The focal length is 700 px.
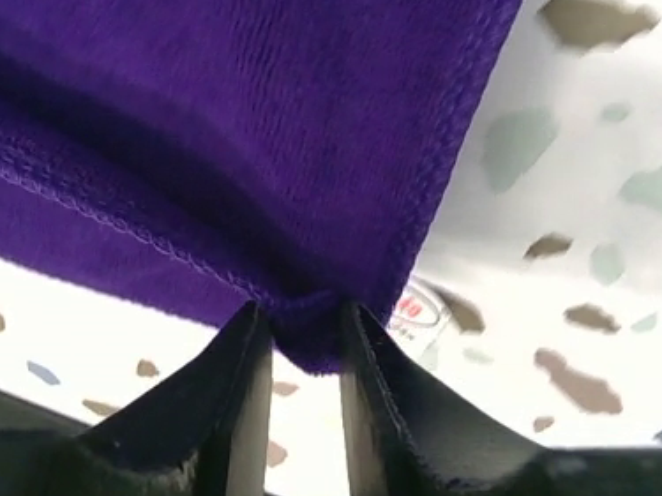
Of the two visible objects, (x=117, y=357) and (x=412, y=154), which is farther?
(x=117, y=357)

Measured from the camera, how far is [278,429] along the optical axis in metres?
0.239

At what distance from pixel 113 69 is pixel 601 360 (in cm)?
13.7

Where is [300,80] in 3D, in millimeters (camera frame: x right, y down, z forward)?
(-6, -33, 135)

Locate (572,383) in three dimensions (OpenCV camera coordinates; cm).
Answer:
(6.4, 3.6, 18.8)

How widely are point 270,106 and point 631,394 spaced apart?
0.122 metres

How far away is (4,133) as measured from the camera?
0.477 ft

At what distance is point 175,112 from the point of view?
5.80 inches

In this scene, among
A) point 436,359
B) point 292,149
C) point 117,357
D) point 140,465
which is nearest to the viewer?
point 140,465

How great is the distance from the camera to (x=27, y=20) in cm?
14.2

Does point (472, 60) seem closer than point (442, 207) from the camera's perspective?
Yes

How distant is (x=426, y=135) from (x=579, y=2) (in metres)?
0.036

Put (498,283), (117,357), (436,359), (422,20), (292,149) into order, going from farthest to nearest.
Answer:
(117,357) → (436,359) → (498,283) → (292,149) → (422,20)

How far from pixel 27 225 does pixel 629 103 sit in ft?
0.489

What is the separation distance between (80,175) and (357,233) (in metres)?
0.061

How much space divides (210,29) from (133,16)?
0.017 m

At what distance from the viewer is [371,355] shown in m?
0.111

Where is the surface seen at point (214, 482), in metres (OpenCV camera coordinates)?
(-0.014, 0.028, 0.083)

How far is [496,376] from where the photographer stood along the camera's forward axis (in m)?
0.193

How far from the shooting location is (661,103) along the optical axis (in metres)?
0.129

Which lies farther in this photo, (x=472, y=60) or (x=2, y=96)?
(x=2, y=96)

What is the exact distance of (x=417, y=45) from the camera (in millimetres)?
126

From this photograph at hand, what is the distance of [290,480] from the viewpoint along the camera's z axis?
0.262m
